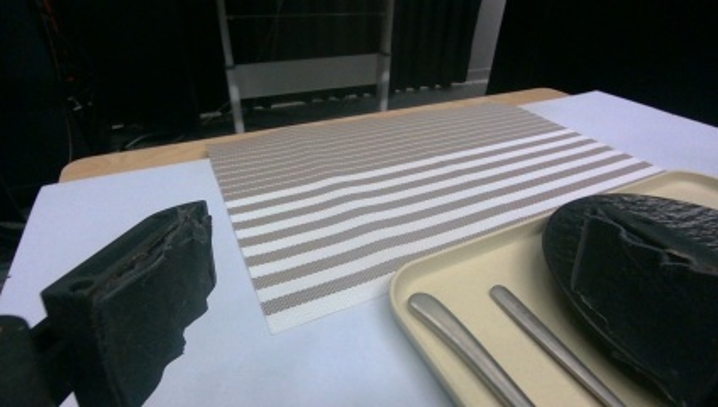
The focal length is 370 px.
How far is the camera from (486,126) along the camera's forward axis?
49.1cm

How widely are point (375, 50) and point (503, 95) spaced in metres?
1.50

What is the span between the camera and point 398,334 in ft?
0.71

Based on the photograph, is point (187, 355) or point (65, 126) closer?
point (187, 355)

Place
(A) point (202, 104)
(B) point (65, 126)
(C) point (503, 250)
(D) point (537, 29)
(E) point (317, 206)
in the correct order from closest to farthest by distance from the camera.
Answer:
1. (C) point (503, 250)
2. (E) point (317, 206)
3. (B) point (65, 126)
4. (D) point (537, 29)
5. (A) point (202, 104)

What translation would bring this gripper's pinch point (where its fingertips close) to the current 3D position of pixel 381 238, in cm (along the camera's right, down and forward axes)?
(0.8, 1.9, 17.4)

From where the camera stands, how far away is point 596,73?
3.525ft

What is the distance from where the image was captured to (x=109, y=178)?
0.35 meters

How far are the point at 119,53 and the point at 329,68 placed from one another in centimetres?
87.4

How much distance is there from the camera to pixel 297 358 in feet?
0.66

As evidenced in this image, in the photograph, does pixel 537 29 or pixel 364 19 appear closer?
pixel 537 29

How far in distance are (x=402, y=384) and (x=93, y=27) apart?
5.822 ft

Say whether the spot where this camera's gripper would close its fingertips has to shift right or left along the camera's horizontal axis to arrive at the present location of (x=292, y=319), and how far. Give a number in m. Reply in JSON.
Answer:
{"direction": "left", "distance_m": 0.050}

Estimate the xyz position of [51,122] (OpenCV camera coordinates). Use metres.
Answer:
(-0.966, -0.255, 1.144)

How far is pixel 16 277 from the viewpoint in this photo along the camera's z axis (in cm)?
24.2

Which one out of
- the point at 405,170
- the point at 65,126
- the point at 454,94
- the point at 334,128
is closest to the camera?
the point at 405,170

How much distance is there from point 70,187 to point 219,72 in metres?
1.47

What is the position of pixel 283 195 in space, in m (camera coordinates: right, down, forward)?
(-0.068, -0.007, 0.333)

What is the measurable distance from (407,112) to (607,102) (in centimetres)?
34.1

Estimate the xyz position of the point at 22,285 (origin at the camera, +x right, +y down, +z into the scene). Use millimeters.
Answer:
(-218, 53, 236)

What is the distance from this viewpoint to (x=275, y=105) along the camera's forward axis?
2167mm

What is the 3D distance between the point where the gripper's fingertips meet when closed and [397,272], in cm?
13.1

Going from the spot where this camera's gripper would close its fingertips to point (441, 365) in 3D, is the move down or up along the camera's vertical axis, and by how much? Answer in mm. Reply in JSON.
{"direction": "down", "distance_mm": 74}

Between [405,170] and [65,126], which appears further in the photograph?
[65,126]

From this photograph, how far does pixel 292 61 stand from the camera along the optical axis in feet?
5.54

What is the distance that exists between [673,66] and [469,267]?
0.98m

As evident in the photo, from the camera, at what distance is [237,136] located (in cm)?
46.3
